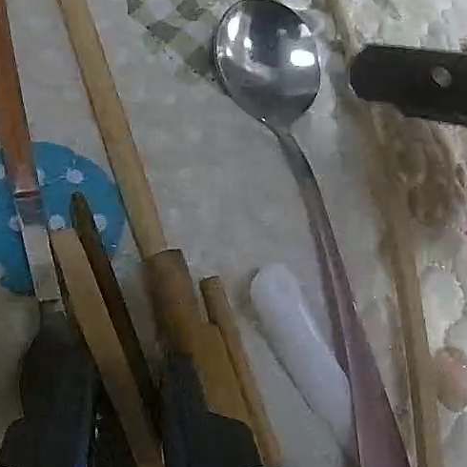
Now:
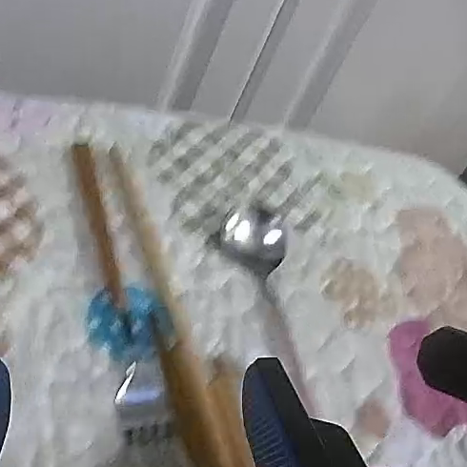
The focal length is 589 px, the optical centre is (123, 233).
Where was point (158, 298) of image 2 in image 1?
[102, 164]
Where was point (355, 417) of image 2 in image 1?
[431, 371]
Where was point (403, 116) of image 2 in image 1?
out of view
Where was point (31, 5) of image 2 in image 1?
out of view
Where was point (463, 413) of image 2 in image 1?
out of view
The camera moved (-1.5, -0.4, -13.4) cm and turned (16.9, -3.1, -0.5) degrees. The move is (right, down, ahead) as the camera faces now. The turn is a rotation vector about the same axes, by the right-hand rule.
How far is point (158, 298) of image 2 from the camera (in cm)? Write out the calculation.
In image 1: (102, 164)
Lens distortion: small
Corrected for the turn = (102, 164) rotated by (-16.9, 3.1, 0.5) degrees = (134, 339)
Disparity in y = 339 − 298 = 41 px
Pixels from centre = 339 − 233 = 106 px
Depth = (focal length × move down − pixels from centre × move ahead) ÷ disparity = (589 × (-0.4) − 106 × (-13.4)) ÷ 41 = (-235.6 − (-1420.4)) ÷ 41 = 1184.8 ÷ 41 = 28.9 cm
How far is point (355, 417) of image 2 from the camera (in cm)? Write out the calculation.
In image 1: (431, 371)
Lens distortion: too large to triangulate
Estimated depth ≈ 26.8 cm
